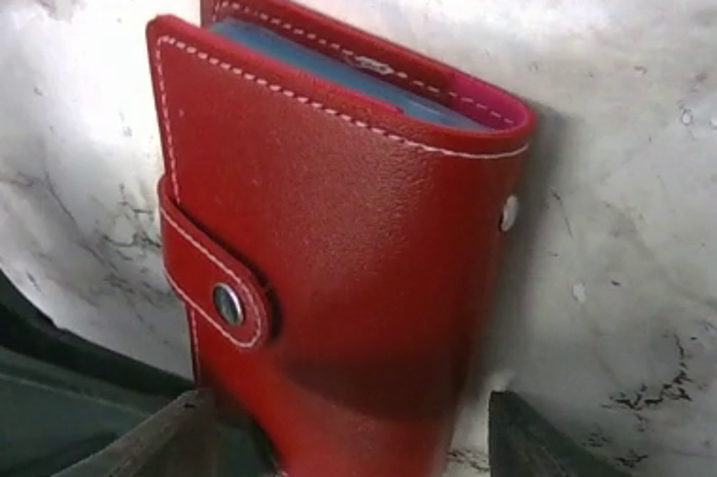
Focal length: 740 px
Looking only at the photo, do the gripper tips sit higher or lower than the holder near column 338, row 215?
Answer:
Lower.
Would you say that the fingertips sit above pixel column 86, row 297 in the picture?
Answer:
No.
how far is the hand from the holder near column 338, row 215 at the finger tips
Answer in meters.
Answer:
0.043 m.
